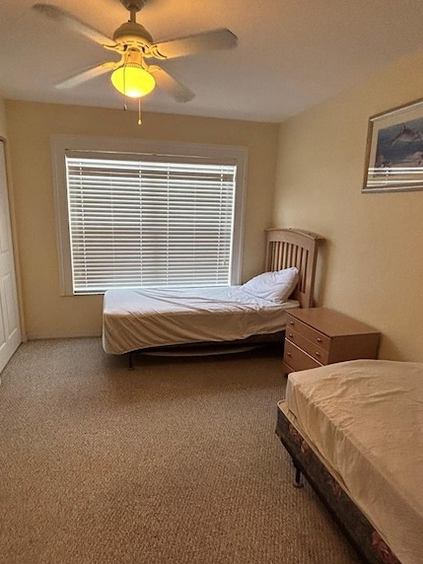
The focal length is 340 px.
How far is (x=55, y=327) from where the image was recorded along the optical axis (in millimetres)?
3849

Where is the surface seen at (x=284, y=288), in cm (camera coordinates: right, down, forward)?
(75, 7, 355)

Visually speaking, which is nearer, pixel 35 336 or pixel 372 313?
pixel 372 313

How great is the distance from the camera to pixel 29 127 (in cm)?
338

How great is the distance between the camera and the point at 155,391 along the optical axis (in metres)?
2.81

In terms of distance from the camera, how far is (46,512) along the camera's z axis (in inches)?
64.3

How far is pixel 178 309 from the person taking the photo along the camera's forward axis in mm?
3216

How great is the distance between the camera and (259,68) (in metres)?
2.58

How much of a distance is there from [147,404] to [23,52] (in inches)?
106

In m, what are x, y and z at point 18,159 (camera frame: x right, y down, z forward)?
(-2.02, -1.27, 3.40)

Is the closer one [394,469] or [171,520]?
[394,469]

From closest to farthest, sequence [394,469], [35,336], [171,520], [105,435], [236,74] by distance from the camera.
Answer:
1. [394,469]
2. [171,520]
3. [105,435]
4. [236,74]
5. [35,336]

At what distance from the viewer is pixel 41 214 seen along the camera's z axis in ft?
11.8

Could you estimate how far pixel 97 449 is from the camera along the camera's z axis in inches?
82.9

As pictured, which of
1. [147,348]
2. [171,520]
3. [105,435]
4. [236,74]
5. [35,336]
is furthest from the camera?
[35,336]

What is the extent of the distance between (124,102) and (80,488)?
10.9ft

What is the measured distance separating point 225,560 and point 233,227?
11.2 feet

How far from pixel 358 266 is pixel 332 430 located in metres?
1.69

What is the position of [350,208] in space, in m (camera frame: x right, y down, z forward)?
(1.18, -0.63, 2.98)

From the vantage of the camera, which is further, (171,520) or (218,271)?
(218,271)

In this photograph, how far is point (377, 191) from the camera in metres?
2.69

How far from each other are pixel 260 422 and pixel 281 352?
4.37 feet

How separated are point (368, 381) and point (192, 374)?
1662 mm
